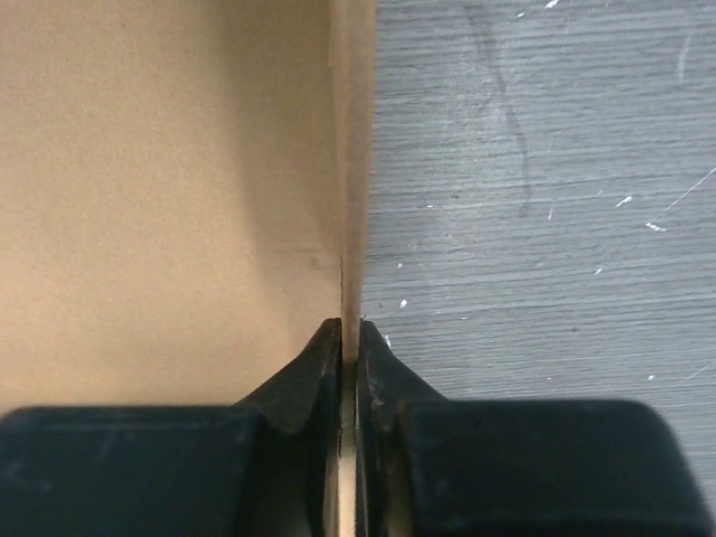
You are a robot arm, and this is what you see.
Verify: pixel (x=412, y=380) has smaller depth from the camera than pixel (x=102, y=189). Reply YES or NO.
YES

Who is nearer to the camera, pixel (x=236, y=112) or pixel (x=606, y=395)?
pixel (x=236, y=112)

In this picture, how far from the camera is pixel (x=352, y=169)? Report lengths in meters.
0.143

Checking: how far is pixel (x=477, y=96) from my camera right now? Report lengths in meters.
0.134

Give me the range from the camera to pixel (x=25, y=203). Report lengths in meters.
0.148

Taking depth into account, what's the distance between pixel (x=236, y=112) and pixel (x=606, y=395)? Report lengths in meters.
0.202

